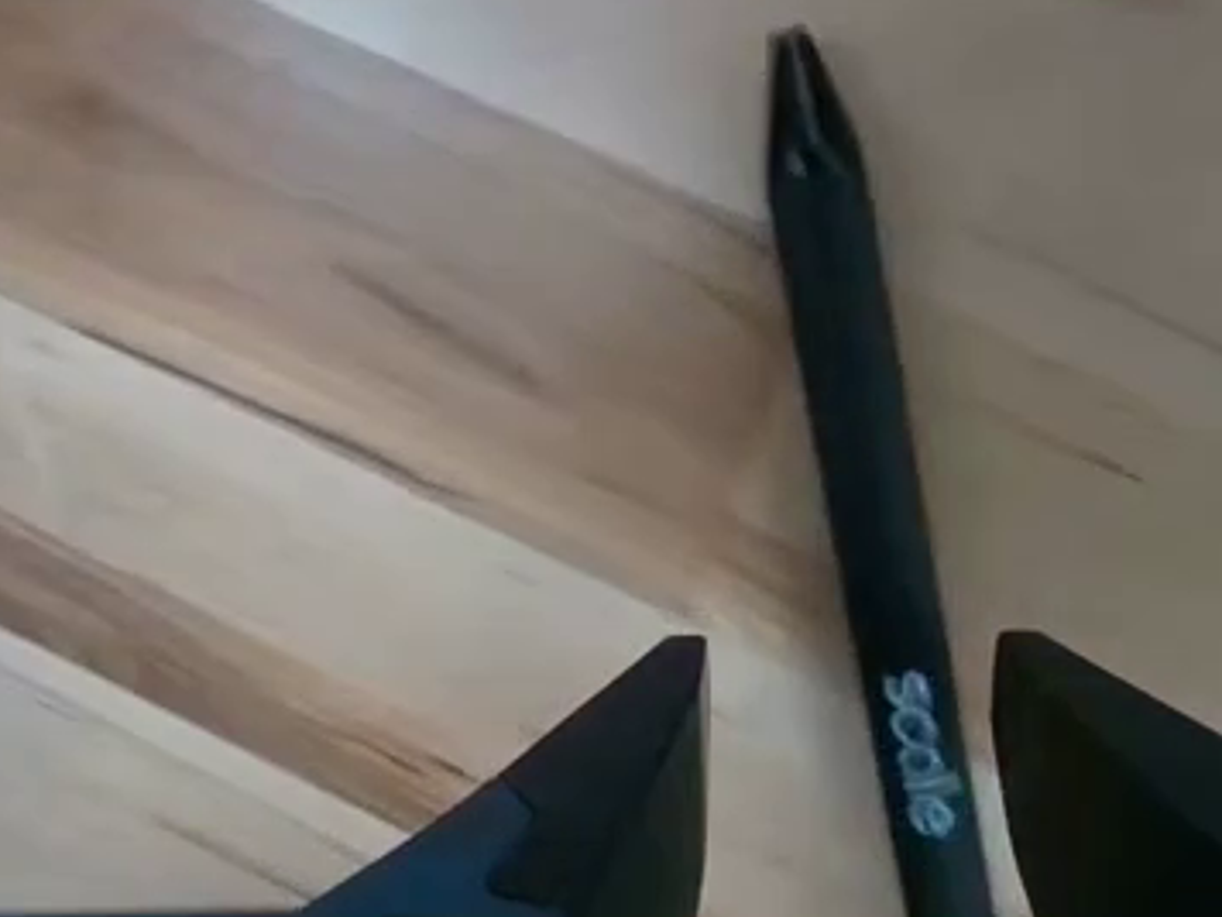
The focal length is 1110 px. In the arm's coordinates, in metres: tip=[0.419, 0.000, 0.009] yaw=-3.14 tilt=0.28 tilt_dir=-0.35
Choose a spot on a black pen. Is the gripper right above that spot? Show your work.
Black pen: pixel (870, 613)
Spot straight below the gripper: (873, 659)
Error right in the picture ≈ -0.001 m
Error up in the picture ≈ 0.004 m
Picture right, in the arm's axes = (cos(yaw), sin(yaw)) = (cos(-3.14), sin(-3.14)) = (-1.000, -0.002)
Picture up, in the arm's axes = (-sin(yaw), cos(yaw)) = (0.002, -1.000)
Move = error right × picture right + error up × picture up = -0.001 × (-1.000, -0.002) + 0.004 × (0.002, -1.000) = (0.001, -0.004) m
Target = tip + move = (0.419, 0.000) + (0.001, -0.004) = (0.420, -0.004) m
Length of the move = √(0.001² + (-0.004)²) = 0.004 m
Lined up (within 0.02 m)? 0.004 < 0.02, so yes
